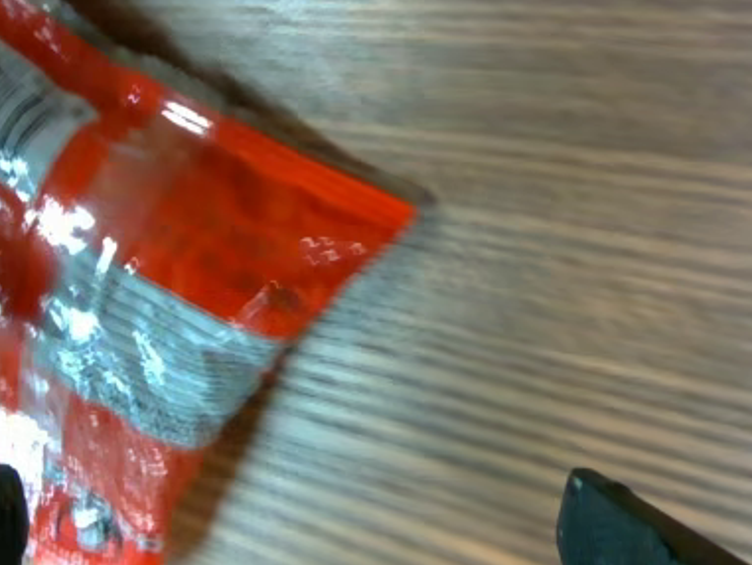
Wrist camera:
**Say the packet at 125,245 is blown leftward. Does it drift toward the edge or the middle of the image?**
the edge

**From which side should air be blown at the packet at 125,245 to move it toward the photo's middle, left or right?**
left

